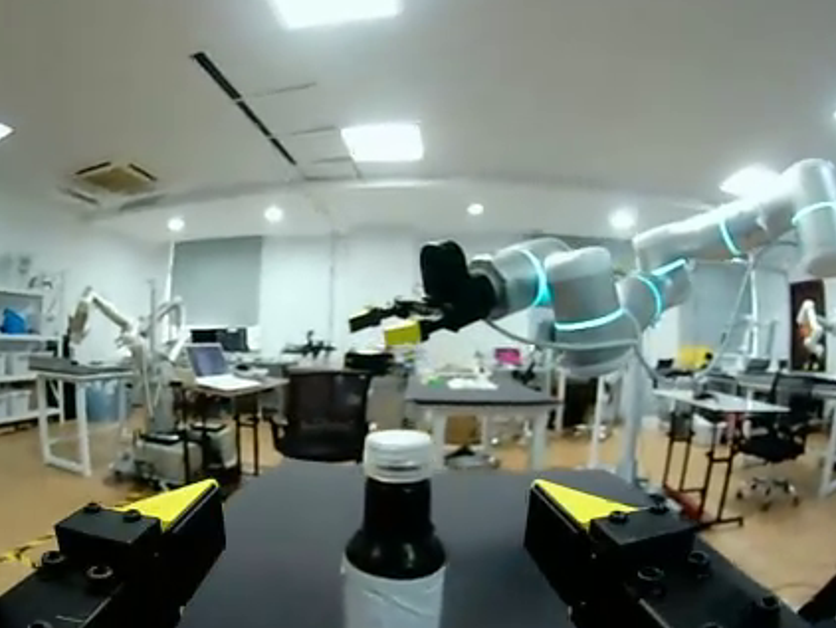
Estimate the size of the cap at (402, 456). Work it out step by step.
Actual size ~ 3.8 cm
Edge pixels: (365, 456), (434, 456)
Size in pixels = 434 - 365 = 69 px
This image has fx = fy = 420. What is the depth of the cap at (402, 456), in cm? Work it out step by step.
Distance = focal length * actual size / size in pixels = 420 * 3.8 / 69 = 23.1 cm
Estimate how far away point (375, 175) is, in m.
2.998
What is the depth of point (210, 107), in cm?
202.7
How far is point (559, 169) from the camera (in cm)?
266.1
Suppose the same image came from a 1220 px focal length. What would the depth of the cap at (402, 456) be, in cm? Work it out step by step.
Distance = focal length * actual size / size in pixels = 1220 * 3.8 / 69 = 67.2 cm
